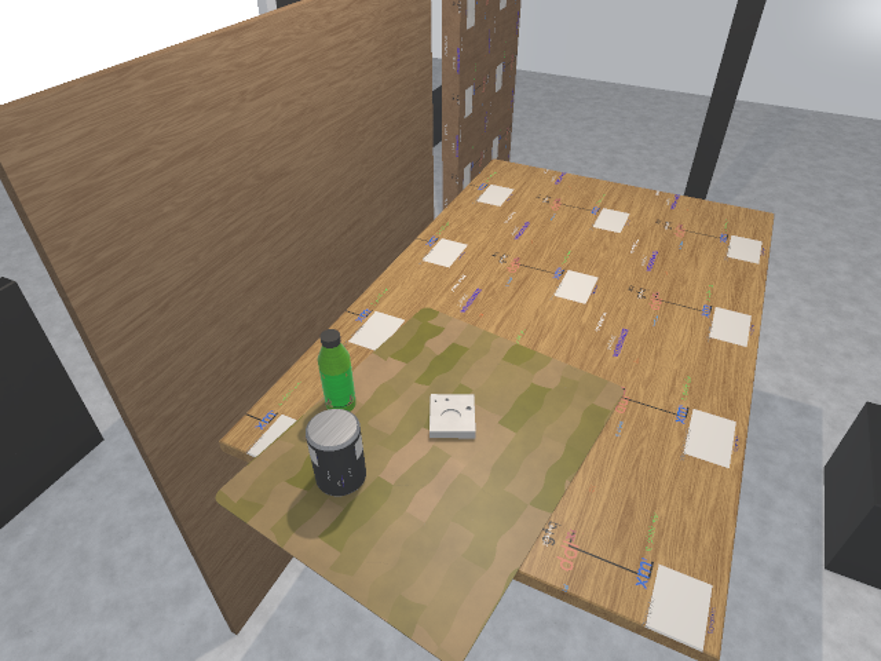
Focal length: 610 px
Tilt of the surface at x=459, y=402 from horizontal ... 1 degree
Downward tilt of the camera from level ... 40 degrees
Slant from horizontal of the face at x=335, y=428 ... 0 degrees
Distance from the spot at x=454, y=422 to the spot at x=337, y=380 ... 194 millimeters
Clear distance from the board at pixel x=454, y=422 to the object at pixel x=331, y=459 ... 111 millimeters
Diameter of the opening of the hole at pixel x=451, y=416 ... 32 millimeters
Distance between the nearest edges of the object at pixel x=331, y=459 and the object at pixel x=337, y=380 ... 86 millimeters
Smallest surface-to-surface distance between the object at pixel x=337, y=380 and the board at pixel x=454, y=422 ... 124 millimeters
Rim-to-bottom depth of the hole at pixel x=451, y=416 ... 4 millimeters
